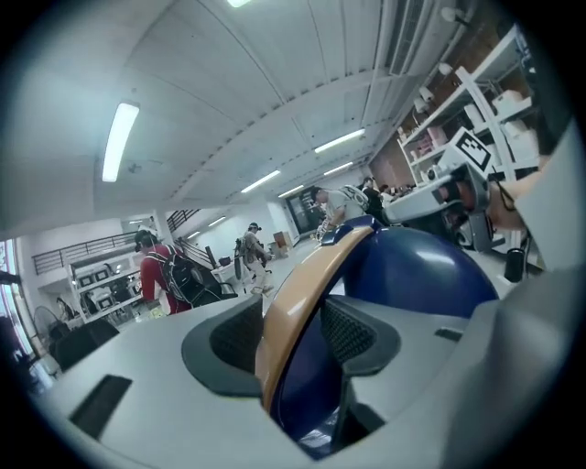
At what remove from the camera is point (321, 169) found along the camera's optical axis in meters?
5.158

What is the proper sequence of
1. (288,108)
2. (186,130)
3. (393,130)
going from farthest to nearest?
(393,130) > (288,108) > (186,130)

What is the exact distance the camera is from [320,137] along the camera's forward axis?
305.8 cm

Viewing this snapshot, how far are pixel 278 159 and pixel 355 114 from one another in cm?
220.1

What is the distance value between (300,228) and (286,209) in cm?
101.3

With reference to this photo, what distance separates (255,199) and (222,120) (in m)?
3.585

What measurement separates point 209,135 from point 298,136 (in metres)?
1.883

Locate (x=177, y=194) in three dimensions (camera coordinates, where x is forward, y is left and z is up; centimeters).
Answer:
(270.7, 274.5, 84.2)

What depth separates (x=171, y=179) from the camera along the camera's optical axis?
2.182 metres

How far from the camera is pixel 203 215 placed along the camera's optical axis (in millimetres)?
4852

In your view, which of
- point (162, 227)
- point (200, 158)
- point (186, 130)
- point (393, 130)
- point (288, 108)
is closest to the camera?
point (186, 130)

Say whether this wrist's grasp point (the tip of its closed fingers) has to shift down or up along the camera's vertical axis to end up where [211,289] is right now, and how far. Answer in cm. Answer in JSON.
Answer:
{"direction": "down", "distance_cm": 99.2}

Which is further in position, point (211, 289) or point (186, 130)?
point (211, 289)

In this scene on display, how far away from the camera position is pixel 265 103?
5.023ft

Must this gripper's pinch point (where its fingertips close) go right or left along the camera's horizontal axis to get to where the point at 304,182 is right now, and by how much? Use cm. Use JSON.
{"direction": "right", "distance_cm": 50.5}

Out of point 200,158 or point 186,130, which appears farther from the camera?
point 200,158

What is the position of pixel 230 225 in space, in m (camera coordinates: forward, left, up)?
(5.141, 2.397, 0.150)

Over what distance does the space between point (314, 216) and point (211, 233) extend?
168.84 inches

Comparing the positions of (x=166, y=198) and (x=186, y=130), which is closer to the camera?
(x=186, y=130)

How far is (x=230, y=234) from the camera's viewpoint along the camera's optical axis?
5.158 metres

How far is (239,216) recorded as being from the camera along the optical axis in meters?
5.130

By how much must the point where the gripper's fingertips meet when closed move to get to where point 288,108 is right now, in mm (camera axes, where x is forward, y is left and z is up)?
(1601, 47, 1911)

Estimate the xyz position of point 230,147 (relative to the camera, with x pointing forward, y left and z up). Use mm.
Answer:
(2132, 1089, 1458)

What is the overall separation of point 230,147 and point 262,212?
123.55 inches

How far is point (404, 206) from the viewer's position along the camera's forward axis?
140 millimetres

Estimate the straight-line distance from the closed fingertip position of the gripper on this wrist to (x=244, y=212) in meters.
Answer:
5.386

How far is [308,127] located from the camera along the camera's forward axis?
2479 millimetres
